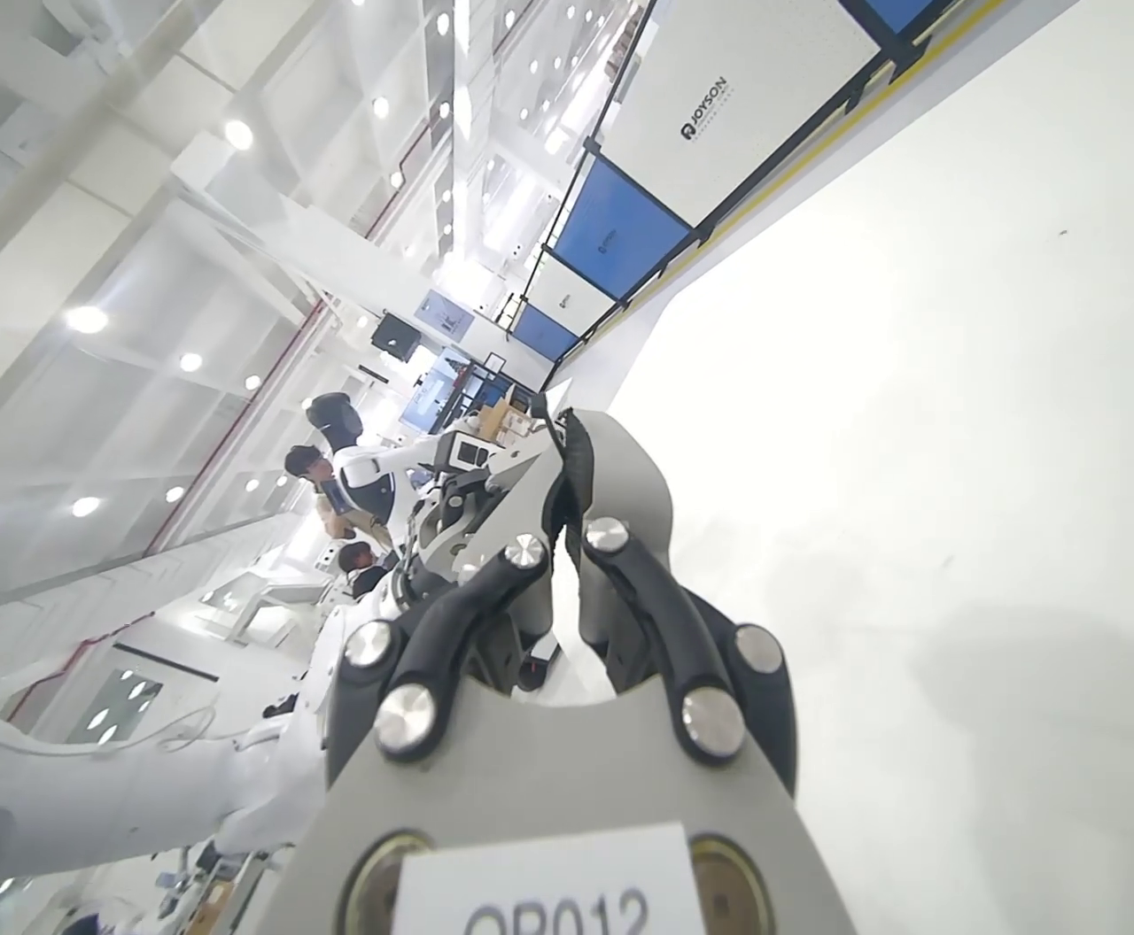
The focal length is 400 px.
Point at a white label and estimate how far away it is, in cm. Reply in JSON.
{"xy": [627, 881], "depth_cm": 4.3}
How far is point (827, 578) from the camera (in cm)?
21.1
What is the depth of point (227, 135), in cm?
365.3
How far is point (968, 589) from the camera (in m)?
0.159
